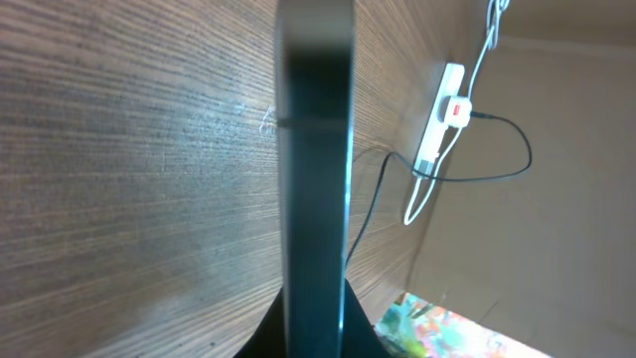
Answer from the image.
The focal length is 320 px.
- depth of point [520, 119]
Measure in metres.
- Depth: 0.818 metres.
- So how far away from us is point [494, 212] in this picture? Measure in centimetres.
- Looks like 85.5 centimetres.
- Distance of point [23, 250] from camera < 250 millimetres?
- Yes.
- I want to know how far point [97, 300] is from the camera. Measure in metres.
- That's 0.145 metres.
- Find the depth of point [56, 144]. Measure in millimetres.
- Looks like 113 millimetres.
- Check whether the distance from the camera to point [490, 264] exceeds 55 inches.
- No.
